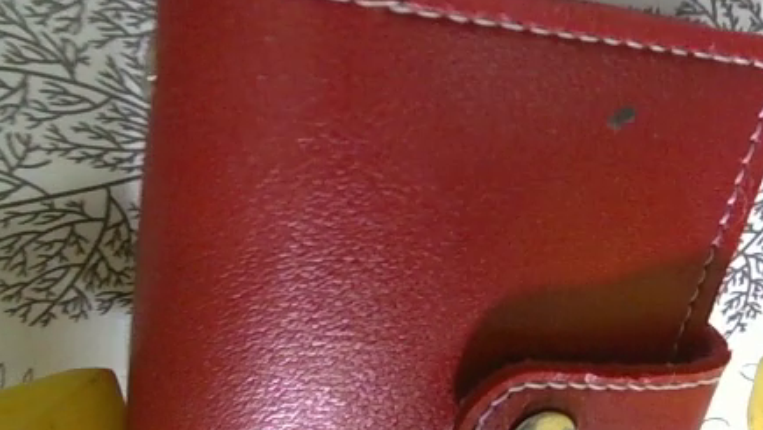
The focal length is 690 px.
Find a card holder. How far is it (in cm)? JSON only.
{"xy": [418, 250], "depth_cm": 7.8}
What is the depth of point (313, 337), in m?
0.079
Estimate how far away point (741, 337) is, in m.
0.114
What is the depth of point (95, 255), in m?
0.095
